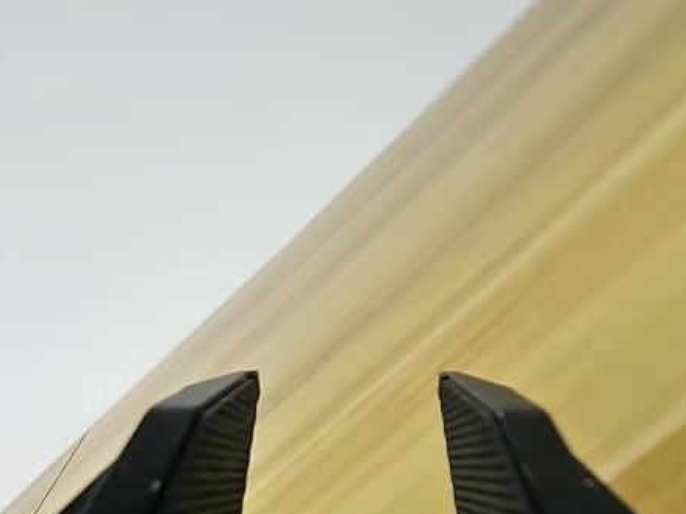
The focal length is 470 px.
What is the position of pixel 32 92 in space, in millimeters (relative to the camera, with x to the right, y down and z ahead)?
(-307, -159, 494)

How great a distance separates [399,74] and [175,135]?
0.249m

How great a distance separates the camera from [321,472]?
0.711 ft

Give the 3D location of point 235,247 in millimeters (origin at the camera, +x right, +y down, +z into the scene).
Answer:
(-131, -10, 579)

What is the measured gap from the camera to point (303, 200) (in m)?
0.578

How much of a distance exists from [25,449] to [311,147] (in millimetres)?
526

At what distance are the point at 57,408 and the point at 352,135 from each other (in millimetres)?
497

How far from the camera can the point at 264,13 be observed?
51.4cm

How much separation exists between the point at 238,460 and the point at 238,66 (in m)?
0.502

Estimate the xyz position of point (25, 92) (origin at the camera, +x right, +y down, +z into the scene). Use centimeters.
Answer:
(-31.3, -15.9, 49.2)

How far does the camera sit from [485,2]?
0.551m

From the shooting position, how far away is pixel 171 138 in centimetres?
52.6

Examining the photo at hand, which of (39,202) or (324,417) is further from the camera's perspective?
(39,202)

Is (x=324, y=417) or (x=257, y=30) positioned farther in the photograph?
(x=257, y=30)

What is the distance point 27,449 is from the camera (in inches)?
22.71

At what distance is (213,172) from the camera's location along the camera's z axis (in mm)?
546

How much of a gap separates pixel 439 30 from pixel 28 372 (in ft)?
2.019

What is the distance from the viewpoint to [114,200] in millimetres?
534

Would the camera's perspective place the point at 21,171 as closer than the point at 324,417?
No

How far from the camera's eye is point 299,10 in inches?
20.41

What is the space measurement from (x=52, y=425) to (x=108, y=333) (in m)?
0.149
